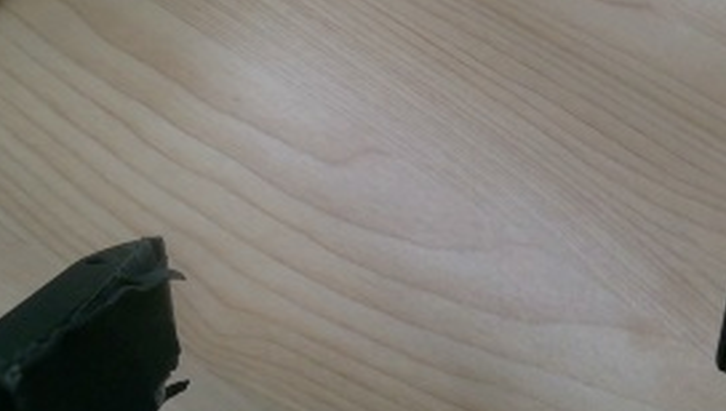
How much further from the camera does point (492, 4) appear to be than point (639, 393) (millimetres)? Number only.
27
Is it more than 100 millimeters from the camera to point (607, 292)?
yes
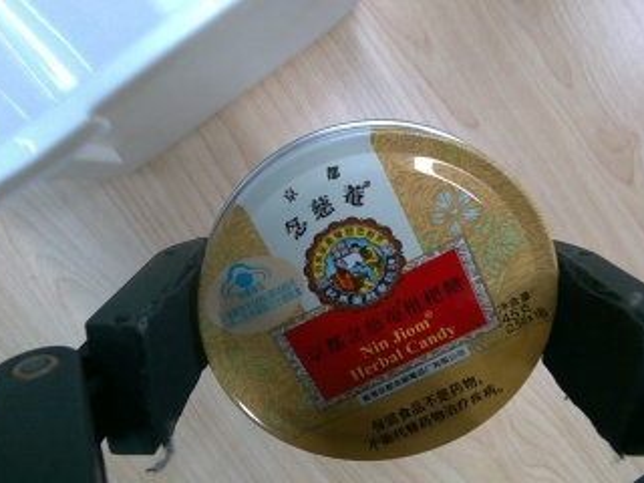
Is it more than 300 millimeters from the camera to point (226, 95)?
no
